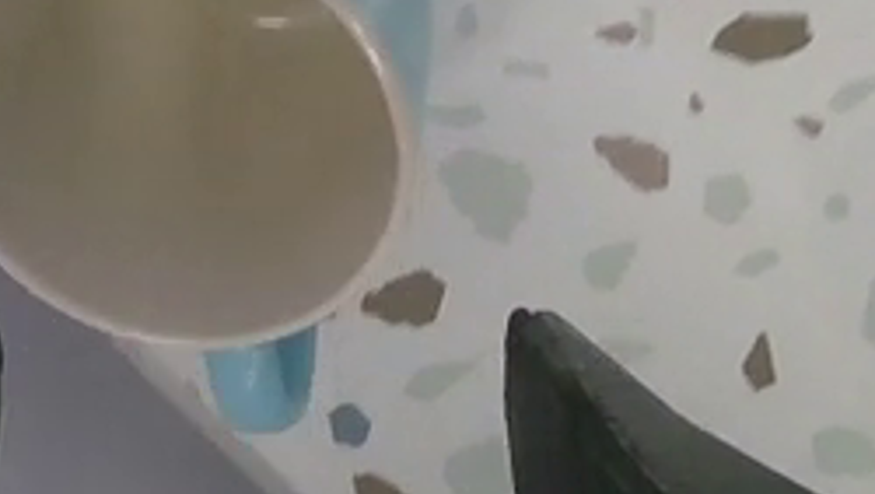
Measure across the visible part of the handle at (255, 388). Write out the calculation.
Actual size ≈ 1.9 cm
Endpoints: (213, 399), (309, 376)
Size in the image = sqrt((309 - 213)^2 + (399 - 376)^2) = 99 px
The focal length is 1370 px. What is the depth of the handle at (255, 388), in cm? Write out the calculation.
Depth = focal length * actual size / size in the image = 1370 * 1.9 / 99 = 26.3 cm
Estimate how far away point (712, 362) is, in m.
0.353
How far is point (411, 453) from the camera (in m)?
0.386
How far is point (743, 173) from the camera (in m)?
0.325
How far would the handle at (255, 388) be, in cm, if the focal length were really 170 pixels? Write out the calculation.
Depth = focal length * actual size / size in the image = 170 * 1.9 / 99 = 3.3 cm
